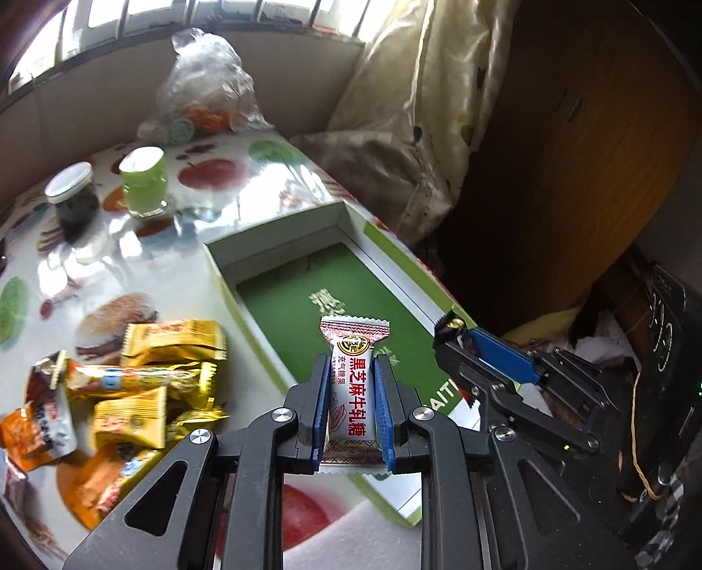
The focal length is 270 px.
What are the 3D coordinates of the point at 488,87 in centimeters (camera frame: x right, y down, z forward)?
(30.8, -45.9, 40.4)

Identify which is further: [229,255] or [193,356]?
[229,255]

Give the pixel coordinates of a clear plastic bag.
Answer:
(206, 92)

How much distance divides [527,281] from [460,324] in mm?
801

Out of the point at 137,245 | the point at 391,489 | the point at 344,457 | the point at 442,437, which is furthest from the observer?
the point at 137,245

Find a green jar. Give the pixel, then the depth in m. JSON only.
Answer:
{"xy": [143, 182], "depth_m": 0.198}

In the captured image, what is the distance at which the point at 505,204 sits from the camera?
717 millimetres

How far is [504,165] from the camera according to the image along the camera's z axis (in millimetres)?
657

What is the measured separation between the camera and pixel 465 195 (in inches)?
31.66

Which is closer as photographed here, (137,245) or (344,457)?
(344,457)

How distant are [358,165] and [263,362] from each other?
0.51 m

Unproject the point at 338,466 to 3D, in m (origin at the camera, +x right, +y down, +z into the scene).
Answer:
(-0.004, 0.071, 0.095)

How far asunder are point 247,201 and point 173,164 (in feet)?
0.52

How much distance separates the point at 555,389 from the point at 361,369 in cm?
12.5

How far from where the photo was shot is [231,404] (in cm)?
16.0

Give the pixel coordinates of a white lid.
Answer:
[69, 180]

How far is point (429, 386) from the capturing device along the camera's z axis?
199 millimetres

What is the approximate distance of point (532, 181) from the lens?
619 mm

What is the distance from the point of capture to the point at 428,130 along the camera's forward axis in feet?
1.60

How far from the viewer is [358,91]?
1.740 ft

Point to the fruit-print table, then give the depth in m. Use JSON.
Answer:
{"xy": [246, 176], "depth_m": 0.311}
